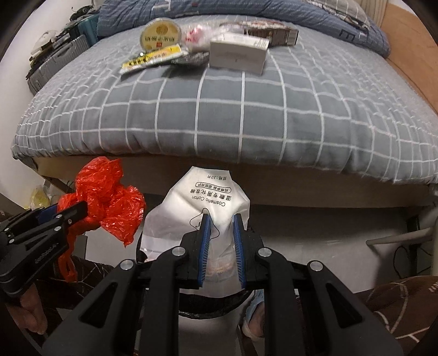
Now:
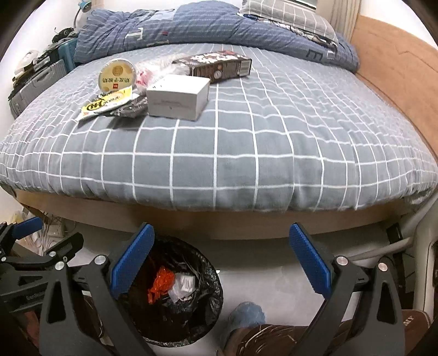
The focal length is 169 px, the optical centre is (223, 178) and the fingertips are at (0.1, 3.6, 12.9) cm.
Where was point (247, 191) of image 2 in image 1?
[313, 146]
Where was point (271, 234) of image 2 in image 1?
[309, 200]
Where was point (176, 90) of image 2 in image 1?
[243, 44]
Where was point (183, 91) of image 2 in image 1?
[250, 46]
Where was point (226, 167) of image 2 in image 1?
[295, 120]
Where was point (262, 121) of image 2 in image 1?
[320, 85]
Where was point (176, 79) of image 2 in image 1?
[237, 35]
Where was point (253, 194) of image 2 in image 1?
[318, 150]
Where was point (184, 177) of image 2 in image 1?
[255, 126]
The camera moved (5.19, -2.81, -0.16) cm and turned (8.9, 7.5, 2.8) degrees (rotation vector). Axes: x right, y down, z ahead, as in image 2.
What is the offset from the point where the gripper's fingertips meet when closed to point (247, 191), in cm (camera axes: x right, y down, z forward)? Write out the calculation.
Same point in image 1: (313, 146)
Lens distortion: too large to triangulate
Depth by eye: about 19.2 cm
Right of the camera = (x - centre x) * depth / focal length = (247 - 223) * 19.2 / 169 = 2.7 cm
Down from the camera = (y - centre y) * depth / focal length = (191 - 178) * 19.2 / 169 = 1.5 cm
From the fingertips = (right, down, depth) - fingertips = (2.7, 1.5, 19.2) - (0.1, 3.6, 12.9) = (2.6, -2.1, 6.3) cm
If I closed now, would that point be between the fingertips? no
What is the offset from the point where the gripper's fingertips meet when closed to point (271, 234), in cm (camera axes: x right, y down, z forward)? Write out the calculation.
Same point in image 1: (309, 200)
Lens distortion: too large to triangulate
Depth by eye: about 35.5 cm
Right of the camera: about 10.8 cm
Down from the camera: about 12.5 cm
From the fingertips = (right, down, depth) - fingertips = (10.8, 12.5, 35.5) - (0.1, 3.6, 12.9) = (10.7, 8.9, 22.6) cm
If I closed now, would that point be between the fingertips? no
